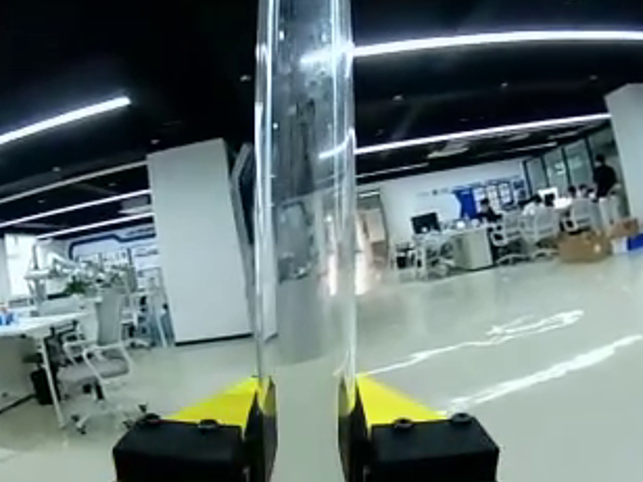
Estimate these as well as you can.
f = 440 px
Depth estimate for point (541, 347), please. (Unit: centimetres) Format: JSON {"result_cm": 286.3}
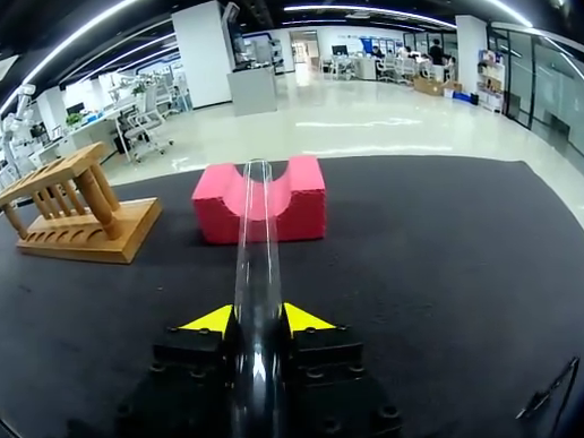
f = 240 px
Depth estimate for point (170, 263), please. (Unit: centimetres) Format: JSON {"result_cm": 14.5}
